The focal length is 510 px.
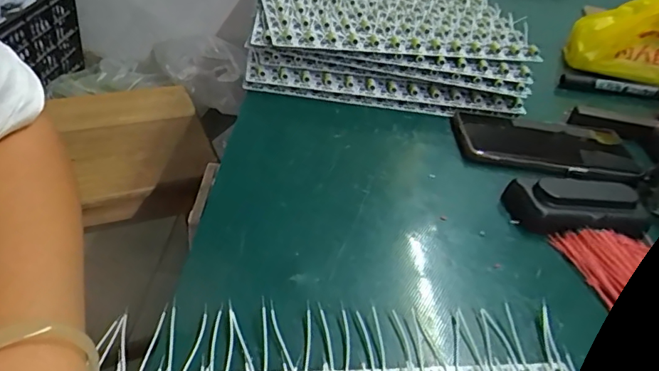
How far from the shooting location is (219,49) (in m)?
1.418

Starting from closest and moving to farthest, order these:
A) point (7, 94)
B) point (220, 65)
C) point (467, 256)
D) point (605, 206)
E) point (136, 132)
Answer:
point (7, 94), point (467, 256), point (605, 206), point (136, 132), point (220, 65)

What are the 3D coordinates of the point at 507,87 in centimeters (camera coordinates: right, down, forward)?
(17.9, -9.9, 52.9)

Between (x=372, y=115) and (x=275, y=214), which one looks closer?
(x=275, y=214)

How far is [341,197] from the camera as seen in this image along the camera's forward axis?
0.404 m

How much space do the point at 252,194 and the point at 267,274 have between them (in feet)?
0.274

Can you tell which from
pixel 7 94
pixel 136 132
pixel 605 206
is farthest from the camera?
pixel 136 132

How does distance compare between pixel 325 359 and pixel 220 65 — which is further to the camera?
pixel 220 65

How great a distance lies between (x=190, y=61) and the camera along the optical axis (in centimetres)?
147.6

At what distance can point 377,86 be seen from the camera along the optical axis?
20.60 inches

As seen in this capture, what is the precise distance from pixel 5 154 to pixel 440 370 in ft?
0.924

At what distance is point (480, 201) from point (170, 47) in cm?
137.0

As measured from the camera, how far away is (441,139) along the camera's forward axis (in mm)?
500

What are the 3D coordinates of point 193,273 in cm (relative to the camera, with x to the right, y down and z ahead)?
(-8.6, 5.5, 31.5)

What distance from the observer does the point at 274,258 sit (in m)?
0.345

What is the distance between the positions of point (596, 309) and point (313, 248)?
200mm

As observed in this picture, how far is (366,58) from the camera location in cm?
51.6

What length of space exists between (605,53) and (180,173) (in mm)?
563

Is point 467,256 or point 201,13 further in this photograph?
point 201,13

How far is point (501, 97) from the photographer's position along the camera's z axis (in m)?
0.532

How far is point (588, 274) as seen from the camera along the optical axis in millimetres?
389

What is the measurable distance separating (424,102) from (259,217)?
23.9cm

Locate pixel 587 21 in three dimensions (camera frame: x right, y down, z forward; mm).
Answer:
(323, -208, 665)
